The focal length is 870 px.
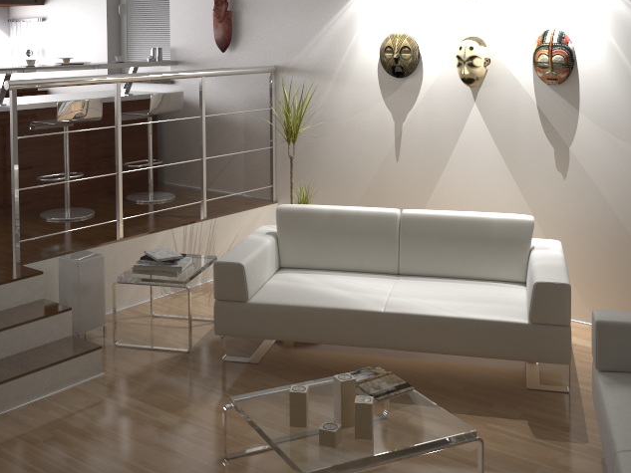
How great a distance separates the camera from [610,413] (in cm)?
337

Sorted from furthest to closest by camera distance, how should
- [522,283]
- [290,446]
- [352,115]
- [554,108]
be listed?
[352,115] → [554,108] → [522,283] → [290,446]

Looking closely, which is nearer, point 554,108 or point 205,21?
point 554,108

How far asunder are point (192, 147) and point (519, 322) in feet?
12.2

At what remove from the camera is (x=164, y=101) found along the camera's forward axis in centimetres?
660

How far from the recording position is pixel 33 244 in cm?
548

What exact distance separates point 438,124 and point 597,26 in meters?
1.24

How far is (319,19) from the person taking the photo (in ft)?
20.4

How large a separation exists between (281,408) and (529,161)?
8.40 ft

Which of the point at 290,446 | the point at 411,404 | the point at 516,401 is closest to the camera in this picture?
the point at 290,446

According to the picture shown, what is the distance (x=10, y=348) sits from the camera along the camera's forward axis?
4.52 metres

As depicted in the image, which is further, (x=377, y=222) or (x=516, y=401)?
(x=377, y=222)

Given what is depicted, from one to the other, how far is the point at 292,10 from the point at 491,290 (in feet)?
9.04

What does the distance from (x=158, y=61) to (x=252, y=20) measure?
37.8 inches

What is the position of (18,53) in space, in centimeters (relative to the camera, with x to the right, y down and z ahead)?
(-302, -183, 861)

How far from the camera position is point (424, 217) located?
16.4 feet

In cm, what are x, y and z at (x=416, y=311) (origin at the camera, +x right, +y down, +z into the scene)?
(49, 35, 447)

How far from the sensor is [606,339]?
12.2 feet

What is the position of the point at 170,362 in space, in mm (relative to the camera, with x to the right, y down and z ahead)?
(-774, 661, 4855)

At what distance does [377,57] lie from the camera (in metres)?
5.99

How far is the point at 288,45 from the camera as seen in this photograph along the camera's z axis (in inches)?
254

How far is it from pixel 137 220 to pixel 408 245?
2099mm

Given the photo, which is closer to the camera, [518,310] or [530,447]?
[530,447]
